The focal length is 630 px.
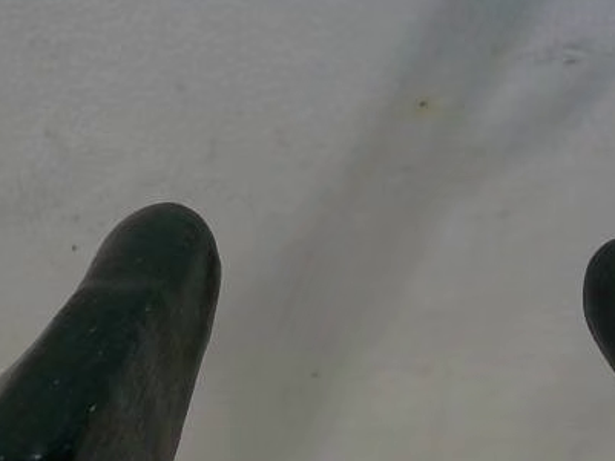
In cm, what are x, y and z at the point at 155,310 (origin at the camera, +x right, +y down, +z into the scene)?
(-1.8, 0.9, 7.6)

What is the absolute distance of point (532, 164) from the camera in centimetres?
34.7

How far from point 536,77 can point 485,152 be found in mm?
50

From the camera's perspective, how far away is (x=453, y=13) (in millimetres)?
286

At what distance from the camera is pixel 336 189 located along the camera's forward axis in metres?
0.354

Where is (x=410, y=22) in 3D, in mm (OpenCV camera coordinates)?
(48, -98, 288)

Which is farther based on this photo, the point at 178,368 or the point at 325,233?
the point at 325,233

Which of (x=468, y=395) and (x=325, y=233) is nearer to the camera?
(x=325, y=233)

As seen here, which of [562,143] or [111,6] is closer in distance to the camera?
[111,6]

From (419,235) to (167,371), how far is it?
1.031ft

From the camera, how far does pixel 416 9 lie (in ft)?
0.932

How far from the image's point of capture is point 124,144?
1.077 feet

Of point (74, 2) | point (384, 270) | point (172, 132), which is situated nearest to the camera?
point (74, 2)

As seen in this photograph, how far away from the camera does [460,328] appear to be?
447mm

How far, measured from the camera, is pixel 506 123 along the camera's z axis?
0.328 m

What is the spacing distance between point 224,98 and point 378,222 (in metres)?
0.119

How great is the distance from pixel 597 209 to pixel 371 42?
0.186 meters

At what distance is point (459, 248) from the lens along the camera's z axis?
15.38 inches

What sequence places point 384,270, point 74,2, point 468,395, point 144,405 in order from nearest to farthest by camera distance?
point 144,405 → point 74,2 → point 384,270 → point 468,395

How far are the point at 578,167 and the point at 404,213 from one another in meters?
0.106

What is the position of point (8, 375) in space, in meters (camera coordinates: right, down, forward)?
(-0.030, 0.015, 0.066)

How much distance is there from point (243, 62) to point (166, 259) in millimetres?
229

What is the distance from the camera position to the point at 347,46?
29.6cm
